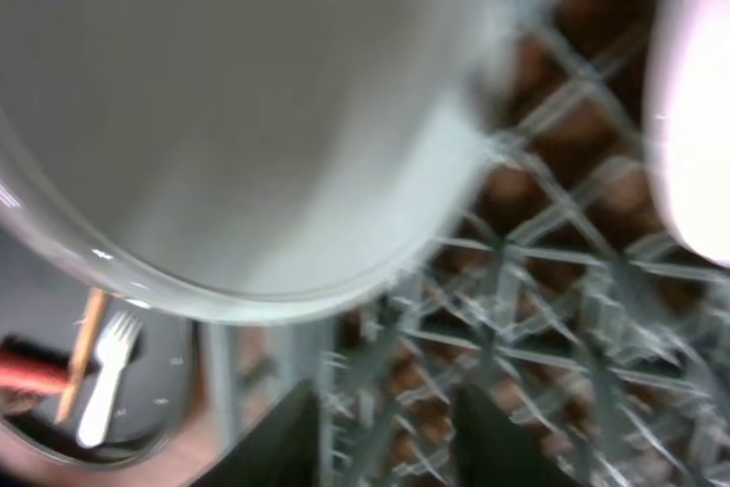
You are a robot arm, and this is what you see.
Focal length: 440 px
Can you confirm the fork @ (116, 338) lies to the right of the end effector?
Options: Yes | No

No

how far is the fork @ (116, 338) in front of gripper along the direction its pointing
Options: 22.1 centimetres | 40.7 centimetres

22.1 centimetres

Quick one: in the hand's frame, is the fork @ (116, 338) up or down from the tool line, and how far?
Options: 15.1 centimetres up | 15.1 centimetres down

15.1 centimetres down

